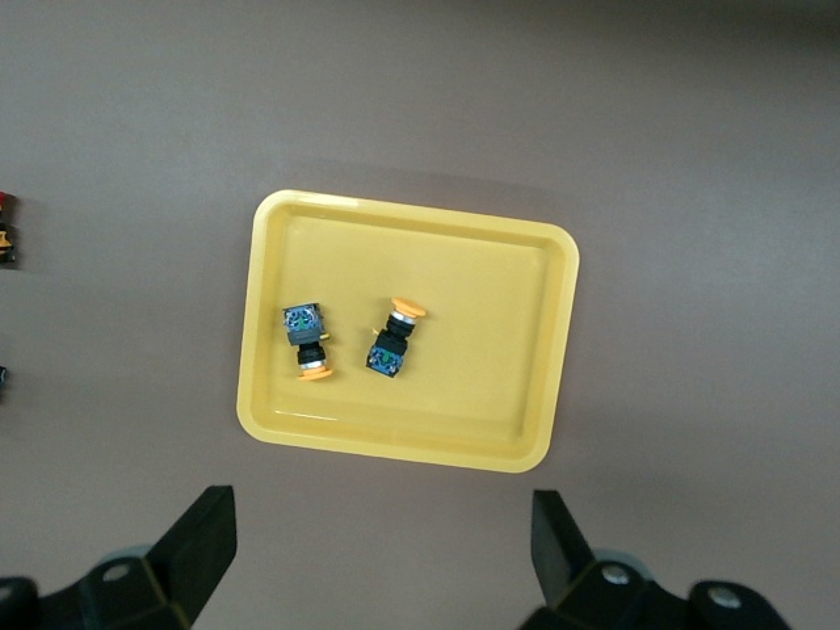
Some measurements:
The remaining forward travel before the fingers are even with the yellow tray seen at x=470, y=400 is 0.39 m.
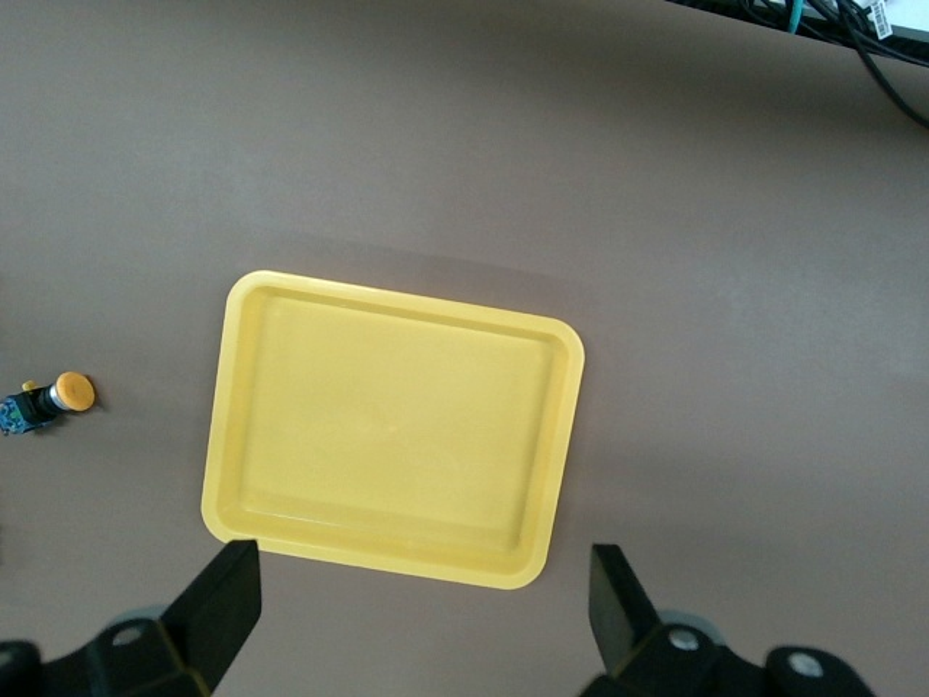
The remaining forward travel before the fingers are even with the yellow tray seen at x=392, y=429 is 0.38 m.
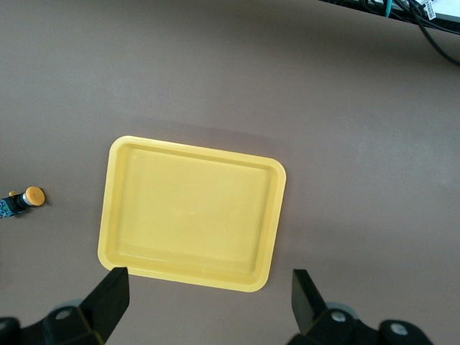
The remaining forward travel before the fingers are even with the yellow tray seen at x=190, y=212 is 0.39 m.
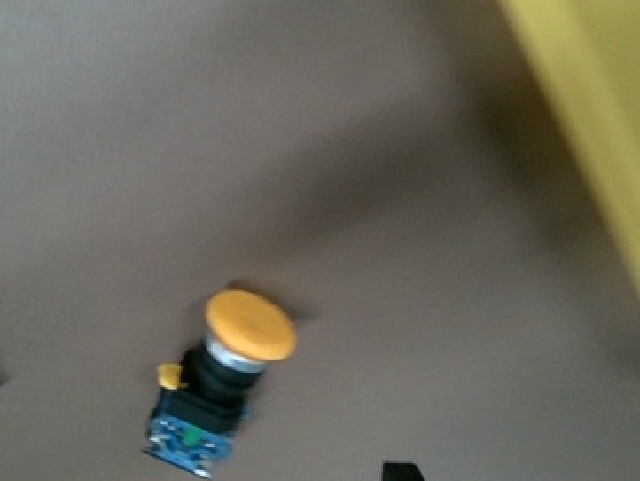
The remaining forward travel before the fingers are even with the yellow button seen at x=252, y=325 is 0.11 m.
